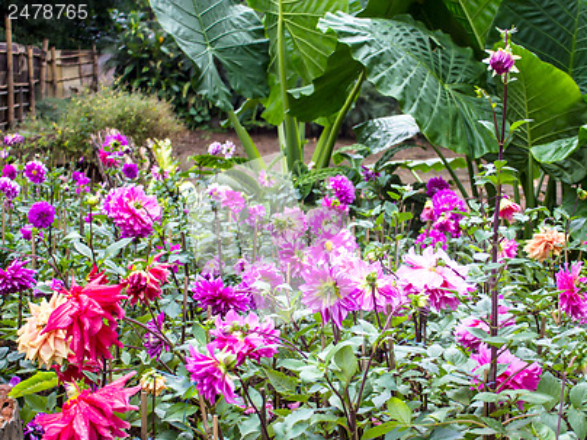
### Which one is more in the foreground, point x=37, y=346 or the green stem at x=339, y=124?
Point x=37, y=346

### Which is more close to camera, the elephant ear leaf at x=422, y=77 or point x=311, y=37?
The elephant ear leaf at x=422, y=77

### depth of point x=199, y=7
Report lengths in metres.
4.9 m

### What's the 3D distance the green stem at x=339, y=124 to the elephant ear leaf at x=422, y=77, in metres?
1.1 m

### Is point x=381, y=73 out past 8 m from the camera? Reply YES or NO.
NO

